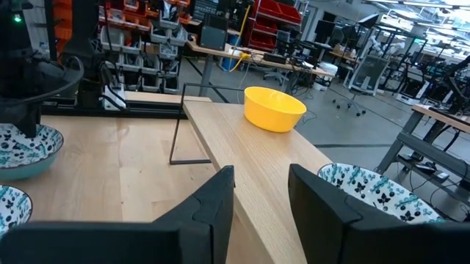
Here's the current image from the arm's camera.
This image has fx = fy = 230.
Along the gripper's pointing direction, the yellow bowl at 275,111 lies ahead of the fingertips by 28.5cm.
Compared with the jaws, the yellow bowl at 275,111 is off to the right.
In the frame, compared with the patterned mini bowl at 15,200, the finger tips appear higher.
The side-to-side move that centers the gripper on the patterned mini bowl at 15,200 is 29.1cm left.
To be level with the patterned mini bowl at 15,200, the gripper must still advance 14.8cm.
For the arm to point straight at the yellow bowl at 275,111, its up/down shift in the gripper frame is 4.7cm down.
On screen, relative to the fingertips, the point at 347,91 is higher.
